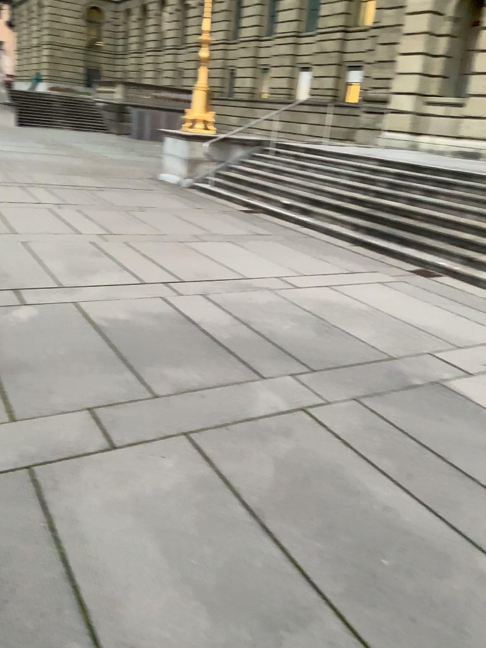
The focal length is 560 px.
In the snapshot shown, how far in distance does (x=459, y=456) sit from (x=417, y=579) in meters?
1.01

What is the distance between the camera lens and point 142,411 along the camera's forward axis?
9.68 feet

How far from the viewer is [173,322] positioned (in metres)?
4.25

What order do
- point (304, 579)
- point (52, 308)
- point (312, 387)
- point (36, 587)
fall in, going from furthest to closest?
point (52, 308), point (312, 387), point (304, 579), point (36, 587)

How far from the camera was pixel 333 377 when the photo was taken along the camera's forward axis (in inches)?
143

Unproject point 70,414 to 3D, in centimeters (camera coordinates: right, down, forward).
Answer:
(-88, 46, 285)

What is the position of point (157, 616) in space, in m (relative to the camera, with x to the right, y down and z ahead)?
(-0.27, 0.92, 1.77)

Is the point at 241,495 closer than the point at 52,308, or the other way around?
the point at 241,495

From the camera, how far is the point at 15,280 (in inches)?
183

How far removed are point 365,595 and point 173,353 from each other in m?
2.10

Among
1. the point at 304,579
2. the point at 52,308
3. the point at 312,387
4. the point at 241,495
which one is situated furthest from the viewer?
the point at 52,308

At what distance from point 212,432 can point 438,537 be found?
1.14 m

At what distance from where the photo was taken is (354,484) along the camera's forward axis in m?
2.54

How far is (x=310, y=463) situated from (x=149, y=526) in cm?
86

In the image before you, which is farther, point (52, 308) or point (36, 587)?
point (52, 308)

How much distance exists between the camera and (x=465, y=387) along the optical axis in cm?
375

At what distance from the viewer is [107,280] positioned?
4.97 m

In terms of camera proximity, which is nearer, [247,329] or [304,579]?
[304,579]

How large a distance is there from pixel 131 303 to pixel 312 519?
2.70 m

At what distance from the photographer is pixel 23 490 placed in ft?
7.40

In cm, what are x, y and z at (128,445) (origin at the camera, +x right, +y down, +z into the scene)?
(-54, 57, 264)

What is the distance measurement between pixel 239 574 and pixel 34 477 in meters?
0.96

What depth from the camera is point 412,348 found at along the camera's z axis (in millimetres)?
4281
